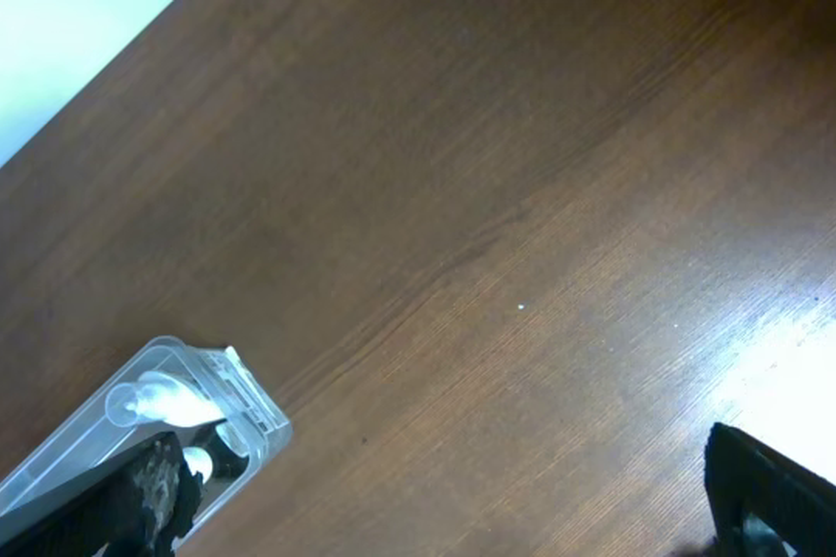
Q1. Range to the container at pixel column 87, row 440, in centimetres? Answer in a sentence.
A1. Measured from the camera, the container at pixel column 87, row 440 is 42.4 centimetres away.

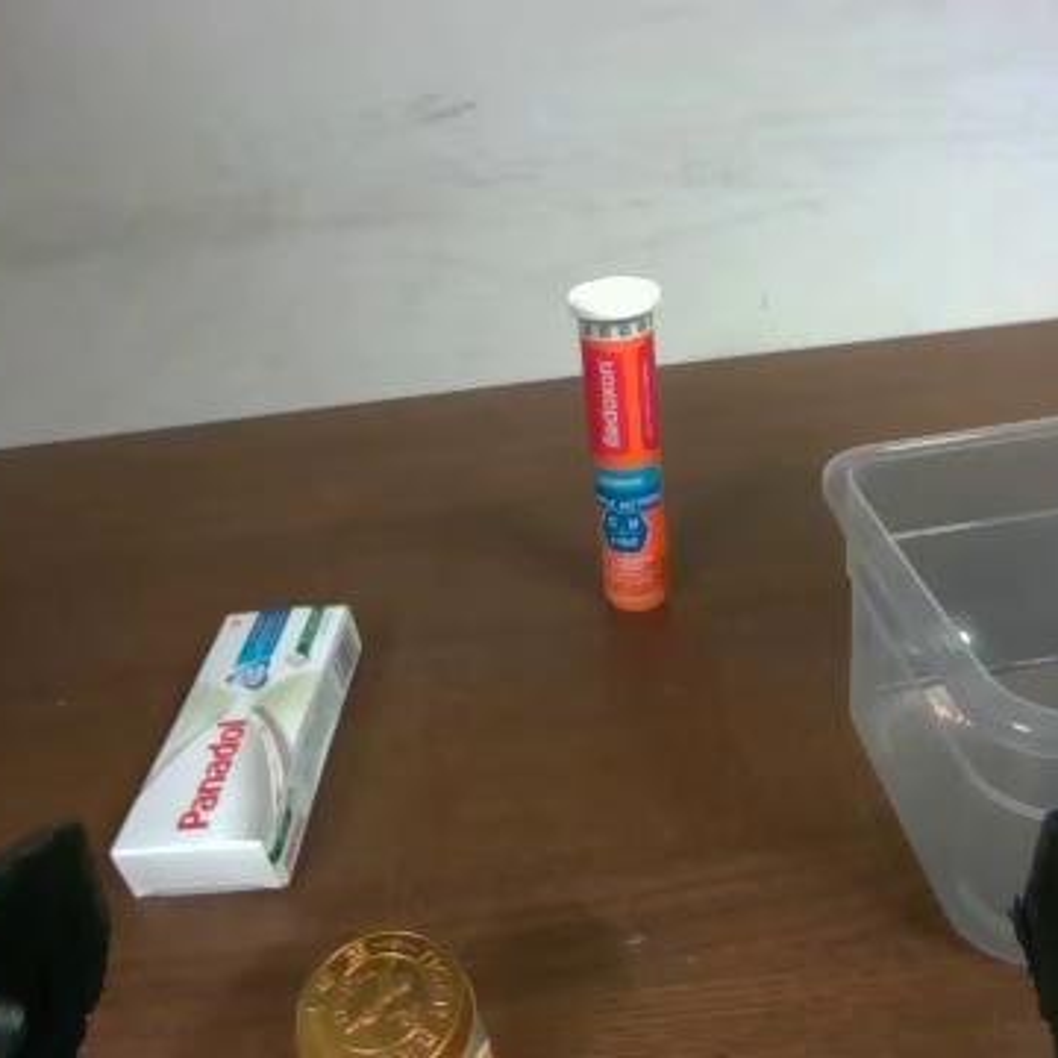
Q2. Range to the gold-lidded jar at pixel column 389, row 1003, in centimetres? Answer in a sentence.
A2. Measured from the camera, the gold-lidded jar at pixel column 389, row 1003 is 21.0 centimetres away.

